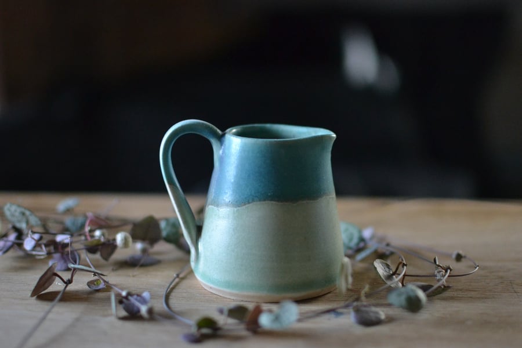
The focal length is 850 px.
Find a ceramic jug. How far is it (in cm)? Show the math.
Position in the image: (262, 211)
Endpoints: (232, 128), (293, 298)
Size in pixels = sqrt((293 - 232)^2 + (298 - 128)^2) = 181 px
True size: about 9.0 cm
Distance from the camera = focal length * true size / size in pixels = 850 * 9.0 / 181 = 42.3 cm
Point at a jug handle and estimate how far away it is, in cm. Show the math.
Position in the image: (173, 181)
Endpoints: (188, 119), (191, 262)
Size in pixels = sqrt((191 - 188)^2 + (262 - 119)^2) = 143 px
True size: about 7.4 cm
Distance from the camera = focal length * true size / size in pixels = 850 * 7.4 / 143 = 44.0 cm
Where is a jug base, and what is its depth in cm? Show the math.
Position in the image: (266, 296)
Endpoints: (201, 285), (331, 291)
Size in pixels = sqrt((331 - 201)^2 + (291 - 285)^2) = 130 px
True size: about 6.5 cm
Distance from the camera = focal length * true size / size in pixels = 850 * 6.5 / 130 = 42.5 cm
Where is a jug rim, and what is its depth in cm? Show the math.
Position in the image: (276, 132)
Endpoints: (224, 132), (334, 133)
Size in pixels = sqrt((334 - 224)^2 + (133 - 132)^2) = 110 px
True size: about 6.0 cm
Distance from the camera = focal length * true size / size in pixels = 850 * 6.0 / 110 = 46.4 cm
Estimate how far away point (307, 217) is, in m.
0.42
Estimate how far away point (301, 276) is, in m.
0.42
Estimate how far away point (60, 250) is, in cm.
47.9
